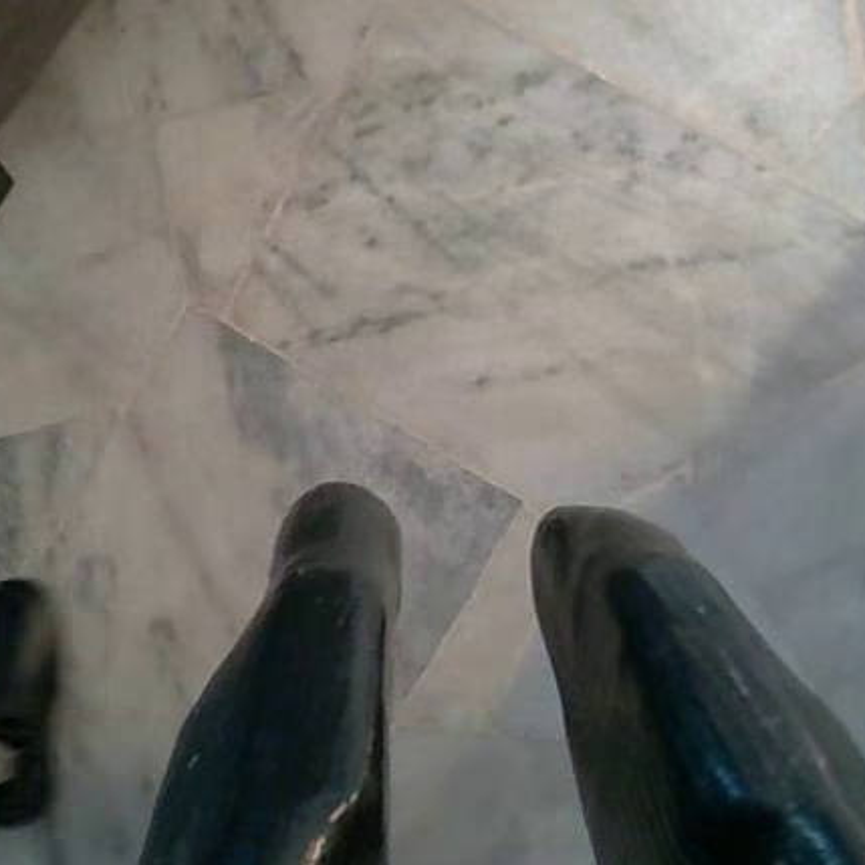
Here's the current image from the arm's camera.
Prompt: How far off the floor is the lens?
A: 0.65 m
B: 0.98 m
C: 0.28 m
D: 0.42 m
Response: A

